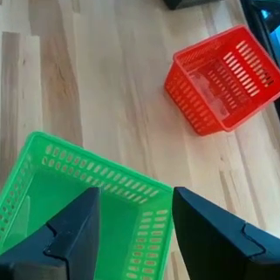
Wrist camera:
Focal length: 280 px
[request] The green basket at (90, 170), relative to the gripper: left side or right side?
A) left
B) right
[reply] A
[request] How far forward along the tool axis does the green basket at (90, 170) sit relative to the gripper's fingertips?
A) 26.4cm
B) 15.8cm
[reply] B
